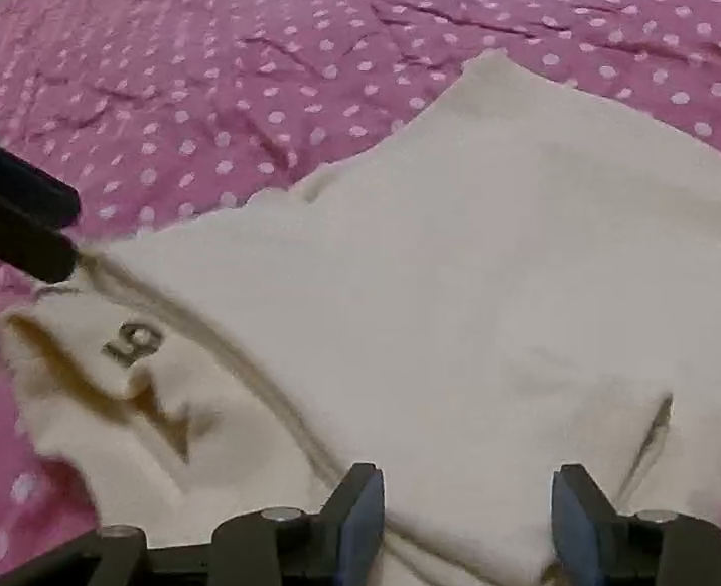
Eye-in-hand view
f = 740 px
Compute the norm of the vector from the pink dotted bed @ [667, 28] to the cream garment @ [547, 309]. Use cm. ~24.9 centimeters
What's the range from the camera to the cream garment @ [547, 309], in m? Depth: 0.281 meters.
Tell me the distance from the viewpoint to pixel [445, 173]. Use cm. About 37.8 centimeters from the camera.
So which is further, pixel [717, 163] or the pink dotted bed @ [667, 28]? That would be the pink dotted bed @ [667, 28].
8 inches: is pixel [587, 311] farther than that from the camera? yes
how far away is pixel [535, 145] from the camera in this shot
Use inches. Pixel [535, 145] sits about 15.2 inches away.
